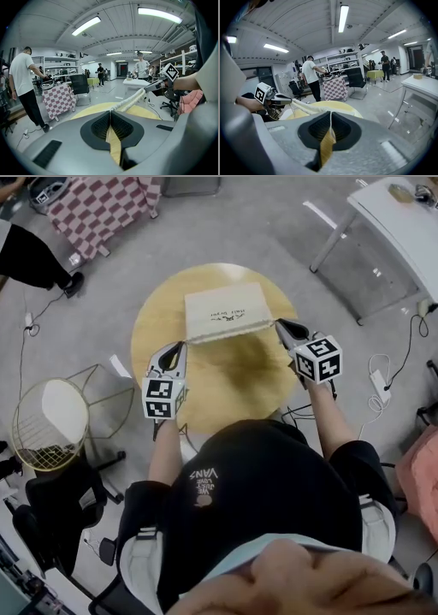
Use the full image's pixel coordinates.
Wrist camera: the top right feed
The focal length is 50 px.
How far off is point 358,63 from whoever took this picture, in feet? 9.8
I want to know how far point 357,69 is from the camera. Use feet. 4.1
Tell me the distance from the camera to point 297,93. Use feet. 8.7
For the log: distance between point 297,93 and point 374,80, in feet? 15.8
distance from camera to point 304,48, in feet? 9.0
camera to point 291,56 distance pls
Use feet. 9.3
